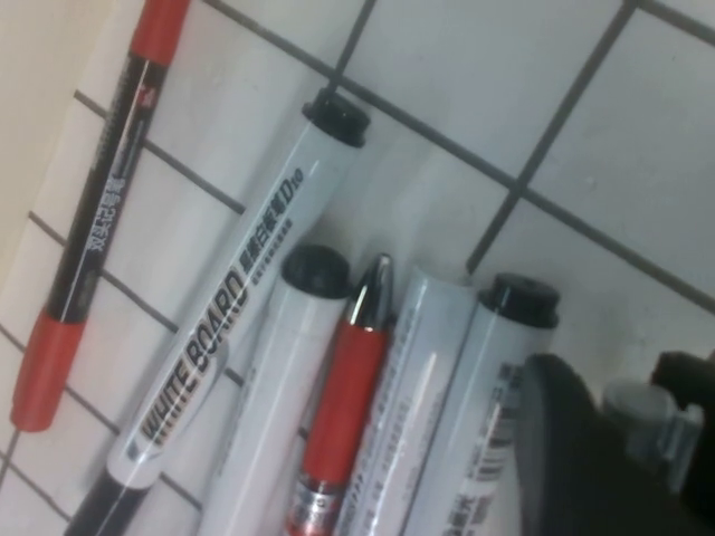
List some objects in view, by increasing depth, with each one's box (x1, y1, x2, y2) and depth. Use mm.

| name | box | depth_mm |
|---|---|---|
| white whiteboard marker | [404, 274, 559, 536] | 128 |
| white whiteboard marker | [335, 268, 476, 536] | 137 |
| white whiteboard marker | [66, 90, 370, 536] | 142 |
| white whiteboard marker | [199, 246, 350, 536] | 148 |
| red pen | [286, 255, 392, 536] | 155 |
| red and black marker | [11, 0, 190, 432] | 190 |

